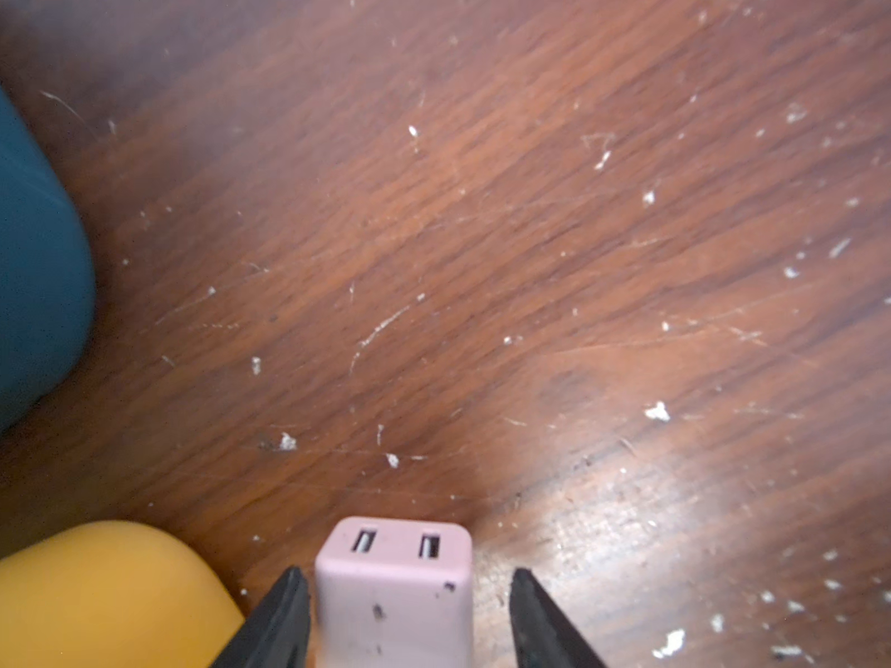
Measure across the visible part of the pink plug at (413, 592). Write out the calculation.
True size: about 3.4 cm
Edge pixels: (317, 592), (471, 592)
Size in the image = 471 - 317 = 154 px
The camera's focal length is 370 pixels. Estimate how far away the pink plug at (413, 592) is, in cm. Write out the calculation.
Distance from the camera = focal length * true size / size in the image = 370 * 3.4 / 154 = 8.2 cm
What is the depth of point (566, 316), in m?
0.10
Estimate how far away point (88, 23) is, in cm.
10.6
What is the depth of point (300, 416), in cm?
11.2
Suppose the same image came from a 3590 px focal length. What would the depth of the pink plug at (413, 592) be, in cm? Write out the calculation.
Distance from the camera = focal length * true size / size in the image = 3590 * 3.4 / 154 = 79.3 cm
